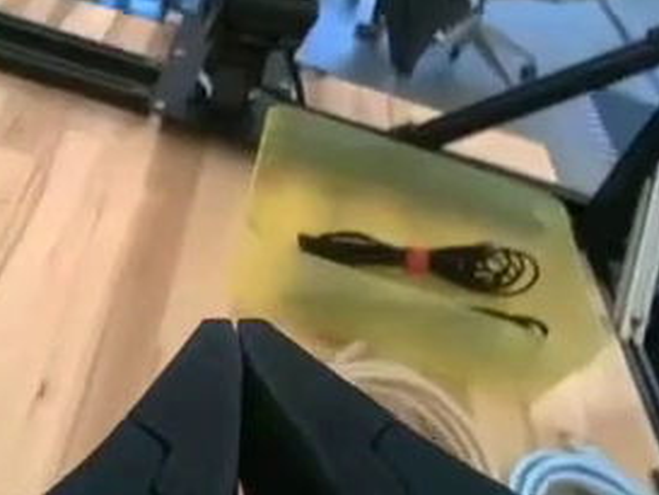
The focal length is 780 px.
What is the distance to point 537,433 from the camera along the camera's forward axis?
57.6 centimetres

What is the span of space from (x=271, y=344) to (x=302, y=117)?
1.935ft

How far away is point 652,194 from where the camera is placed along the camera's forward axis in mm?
724

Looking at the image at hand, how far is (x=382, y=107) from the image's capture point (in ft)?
2.846

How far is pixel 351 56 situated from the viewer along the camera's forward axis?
9.236ft

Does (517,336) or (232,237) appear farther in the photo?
(232,237)

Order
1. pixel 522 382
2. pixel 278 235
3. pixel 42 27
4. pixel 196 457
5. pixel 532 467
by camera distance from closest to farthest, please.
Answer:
pixel 196 457
pixel 532 467
pixel 522 382
pixel 278 235
pixel 42 27

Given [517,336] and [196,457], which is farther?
[517,336]

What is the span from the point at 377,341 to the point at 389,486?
1.656 ft

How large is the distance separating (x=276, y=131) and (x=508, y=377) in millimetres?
267

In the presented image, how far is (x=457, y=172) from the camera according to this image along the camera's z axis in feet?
2.311

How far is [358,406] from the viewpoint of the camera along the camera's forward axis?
0.264ft

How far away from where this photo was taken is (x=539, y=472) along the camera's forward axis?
527 millimetres

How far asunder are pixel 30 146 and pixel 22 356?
0.220 metres

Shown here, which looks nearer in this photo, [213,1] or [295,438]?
[295,438]

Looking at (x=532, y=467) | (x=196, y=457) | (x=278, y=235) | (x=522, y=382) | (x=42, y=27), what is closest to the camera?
(x=196, y=457)

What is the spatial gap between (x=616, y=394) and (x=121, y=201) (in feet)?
1.316

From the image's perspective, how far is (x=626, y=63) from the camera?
0.669m

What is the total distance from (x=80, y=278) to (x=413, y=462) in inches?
19.00

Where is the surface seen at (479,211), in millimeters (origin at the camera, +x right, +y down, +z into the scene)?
(124, -32, 711)

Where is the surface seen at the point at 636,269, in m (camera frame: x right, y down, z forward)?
(0.249, 0.017, 0.718)

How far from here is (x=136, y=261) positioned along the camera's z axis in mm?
552

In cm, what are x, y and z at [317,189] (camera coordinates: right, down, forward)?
(-1.3, -5.0, 68.8)
